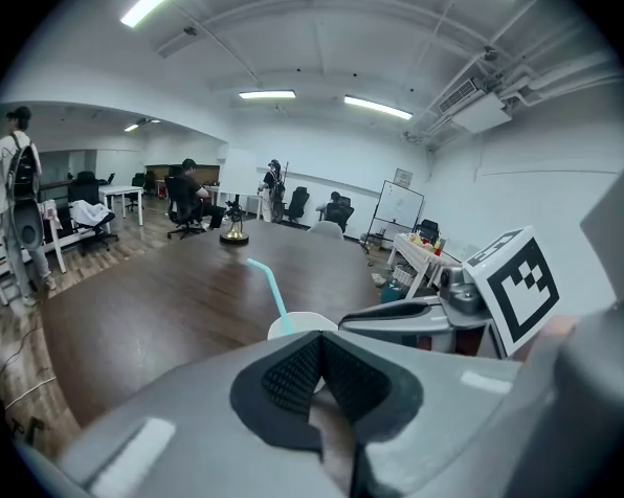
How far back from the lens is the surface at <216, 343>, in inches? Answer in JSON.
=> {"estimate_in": 8.7}
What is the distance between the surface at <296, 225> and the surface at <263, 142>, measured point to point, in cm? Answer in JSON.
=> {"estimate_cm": 245.1}
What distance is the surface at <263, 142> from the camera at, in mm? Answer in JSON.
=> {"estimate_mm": 3715}
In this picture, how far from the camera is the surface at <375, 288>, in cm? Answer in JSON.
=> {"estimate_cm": 51.8}
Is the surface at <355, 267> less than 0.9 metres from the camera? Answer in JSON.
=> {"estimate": true}
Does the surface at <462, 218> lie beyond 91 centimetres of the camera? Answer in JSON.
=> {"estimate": true}
